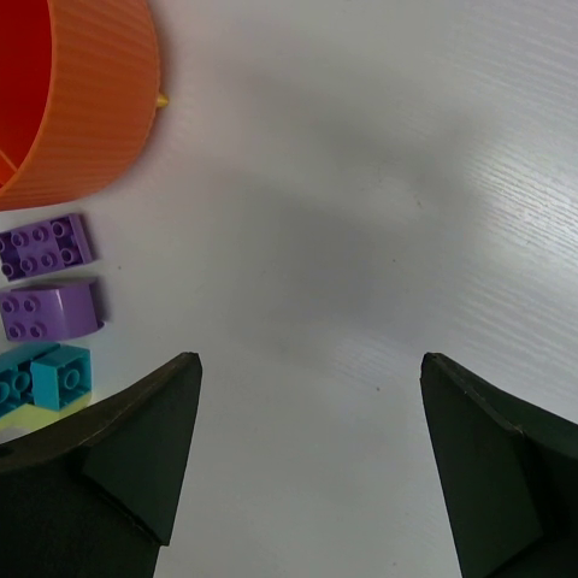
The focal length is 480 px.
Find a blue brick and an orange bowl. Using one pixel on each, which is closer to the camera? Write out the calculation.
Blue brick: at (62, 379), depth ≈ 30.3 cm
Orange bowl: at (66, 108), depth ≈ 18.7 cm
Depths: 18.7 < 30.3
Closer to the camera: orange bowl
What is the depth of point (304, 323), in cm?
27.7
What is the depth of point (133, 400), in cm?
10.2
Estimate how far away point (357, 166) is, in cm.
24.7
